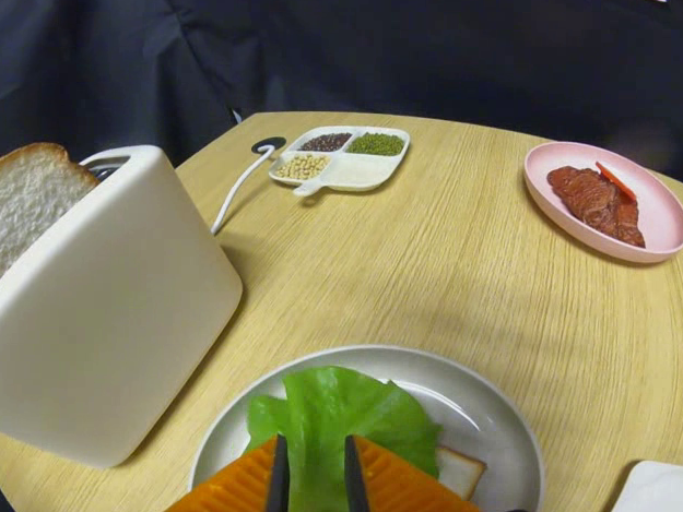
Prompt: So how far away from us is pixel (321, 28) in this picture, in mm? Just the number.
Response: 605

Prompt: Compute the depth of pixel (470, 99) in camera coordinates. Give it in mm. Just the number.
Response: 556

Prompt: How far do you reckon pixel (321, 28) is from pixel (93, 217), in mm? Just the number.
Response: 702

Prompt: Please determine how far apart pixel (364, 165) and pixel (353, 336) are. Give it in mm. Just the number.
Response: 244

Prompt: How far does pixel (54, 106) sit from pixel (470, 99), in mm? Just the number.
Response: 872

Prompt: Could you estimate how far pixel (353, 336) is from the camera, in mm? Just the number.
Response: 262

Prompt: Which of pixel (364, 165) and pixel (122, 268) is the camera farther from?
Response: pixel (364, 165)

